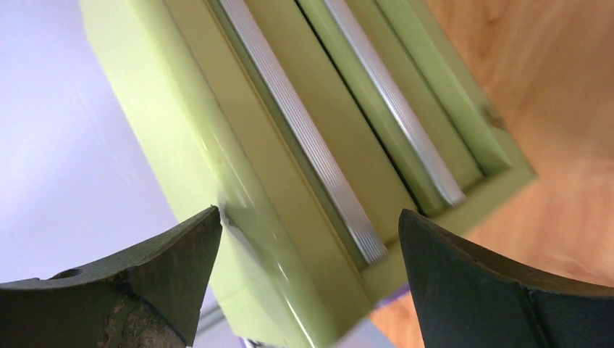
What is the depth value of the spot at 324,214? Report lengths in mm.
143 millimetres

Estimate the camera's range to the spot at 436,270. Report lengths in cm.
10.5 centimetres

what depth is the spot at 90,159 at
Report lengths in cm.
38.9 centimetres

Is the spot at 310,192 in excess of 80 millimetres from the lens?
yes

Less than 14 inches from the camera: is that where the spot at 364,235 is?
yes

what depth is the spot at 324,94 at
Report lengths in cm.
17.8 centimetres

